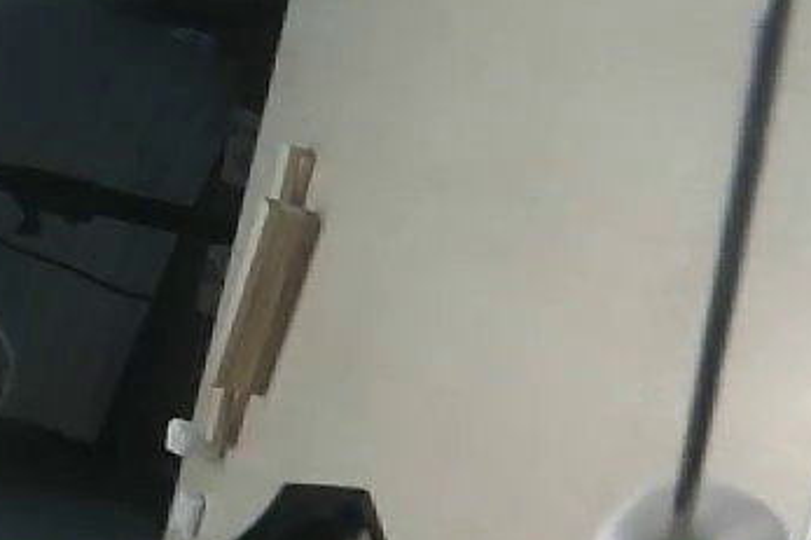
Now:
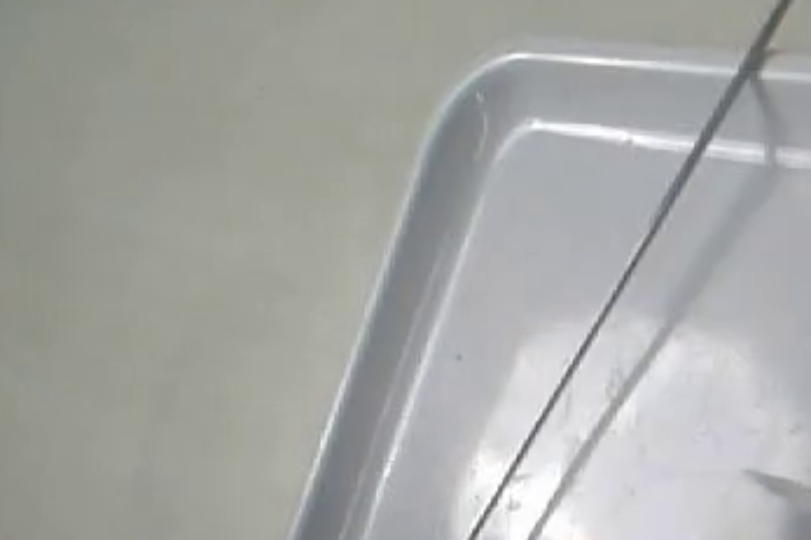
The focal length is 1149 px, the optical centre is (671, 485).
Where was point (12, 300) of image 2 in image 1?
[502, 266]
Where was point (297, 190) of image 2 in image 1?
[804, 111]
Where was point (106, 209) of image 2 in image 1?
[590, 163]
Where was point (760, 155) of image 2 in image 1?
out of view
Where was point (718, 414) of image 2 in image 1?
out of view
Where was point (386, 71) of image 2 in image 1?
out of view
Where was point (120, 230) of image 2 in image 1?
[606, 183]
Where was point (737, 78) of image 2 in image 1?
out of view
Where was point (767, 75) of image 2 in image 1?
out of view
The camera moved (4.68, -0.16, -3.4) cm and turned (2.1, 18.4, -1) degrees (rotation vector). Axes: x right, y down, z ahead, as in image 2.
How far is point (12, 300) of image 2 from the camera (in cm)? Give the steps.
In image 1: (502, 266)
Lens distortion: too large to triangulate
Depth by eye ≈ 44.1 cm
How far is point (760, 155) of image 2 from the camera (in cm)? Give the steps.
In image 1: out of view, so can't triangulate
Depth by eye ≈ 23.4 cm
